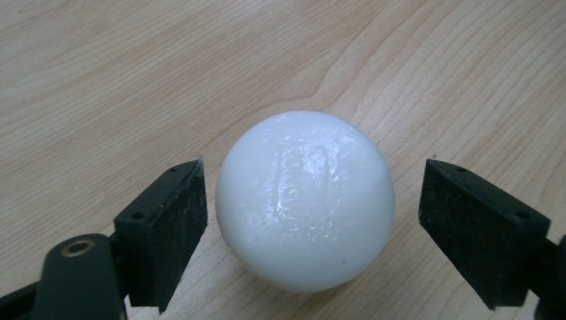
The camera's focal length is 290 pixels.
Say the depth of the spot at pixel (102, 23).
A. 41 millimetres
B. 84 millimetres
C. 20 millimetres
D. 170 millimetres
D

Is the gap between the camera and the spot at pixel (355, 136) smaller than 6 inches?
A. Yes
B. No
A

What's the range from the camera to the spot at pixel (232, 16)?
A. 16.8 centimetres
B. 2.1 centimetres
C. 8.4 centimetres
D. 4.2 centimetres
A

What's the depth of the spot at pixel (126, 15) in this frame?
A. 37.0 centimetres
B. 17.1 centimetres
B

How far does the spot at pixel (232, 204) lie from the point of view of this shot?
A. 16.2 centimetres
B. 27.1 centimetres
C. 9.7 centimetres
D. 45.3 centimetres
C

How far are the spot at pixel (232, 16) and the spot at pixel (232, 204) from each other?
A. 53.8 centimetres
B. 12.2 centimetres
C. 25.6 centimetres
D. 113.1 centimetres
B

